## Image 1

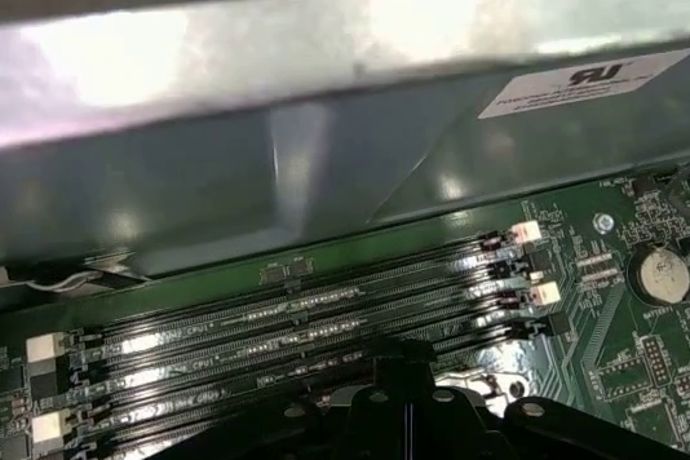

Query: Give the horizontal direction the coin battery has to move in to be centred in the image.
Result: left
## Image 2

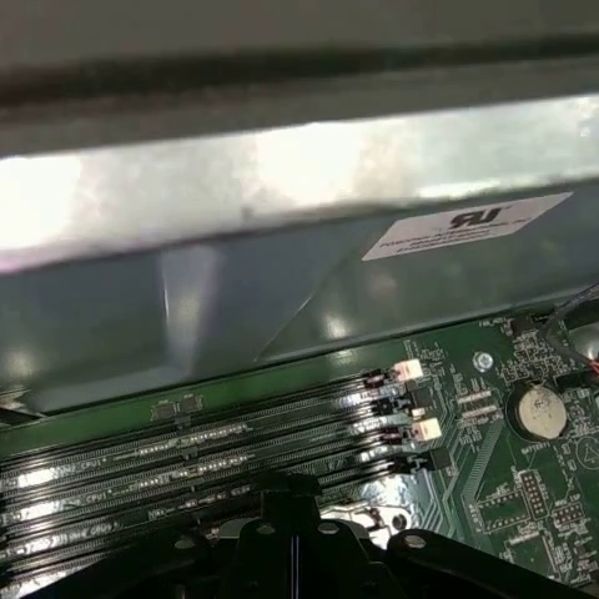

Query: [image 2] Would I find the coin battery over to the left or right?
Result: right
